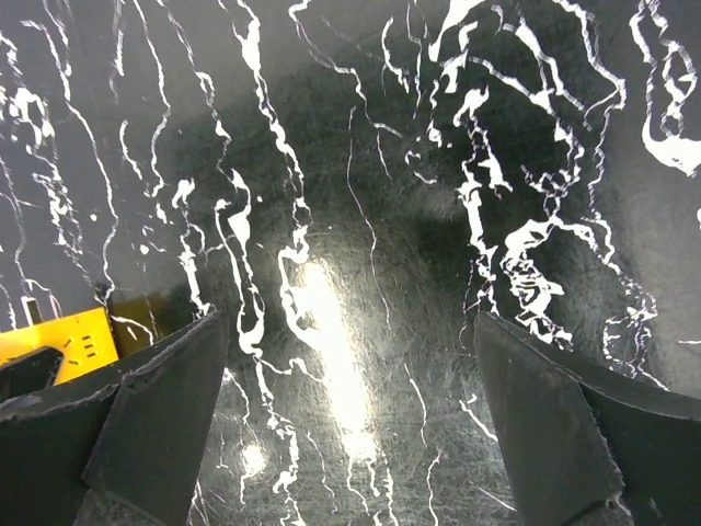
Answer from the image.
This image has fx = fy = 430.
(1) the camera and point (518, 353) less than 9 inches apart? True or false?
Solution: true
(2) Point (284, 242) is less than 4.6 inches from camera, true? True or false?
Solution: false
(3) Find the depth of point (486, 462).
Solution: approx. 10.0 inches
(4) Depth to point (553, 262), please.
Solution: approx. 9.0 inches
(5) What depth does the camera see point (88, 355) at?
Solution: approx. 11.8 inches
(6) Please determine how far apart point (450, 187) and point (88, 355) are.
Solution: approx. 10.7 inches
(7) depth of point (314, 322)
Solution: approx. 10.7 inches
